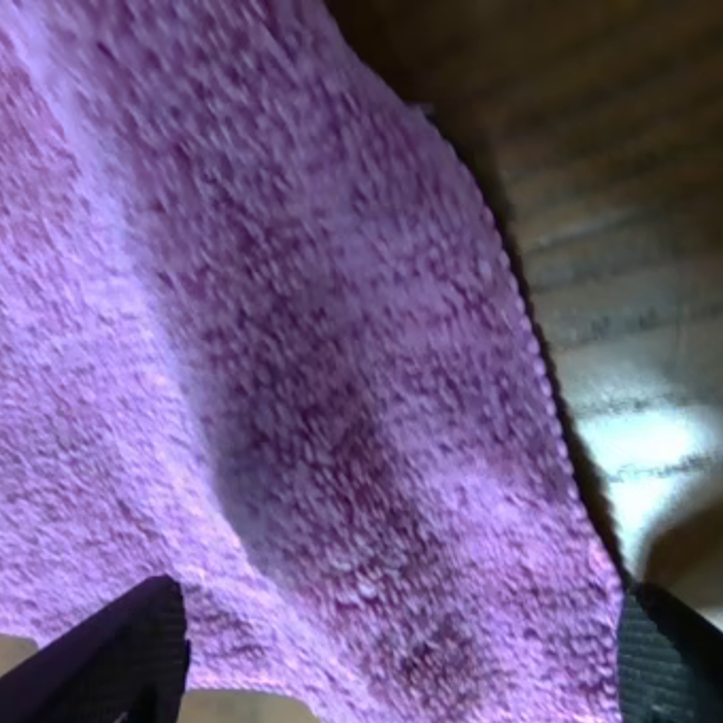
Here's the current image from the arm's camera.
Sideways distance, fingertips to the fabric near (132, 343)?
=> 0.046 meters left
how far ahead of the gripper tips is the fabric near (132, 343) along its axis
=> about 0.039 meters
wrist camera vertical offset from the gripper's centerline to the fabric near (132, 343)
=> 0.027 meters up
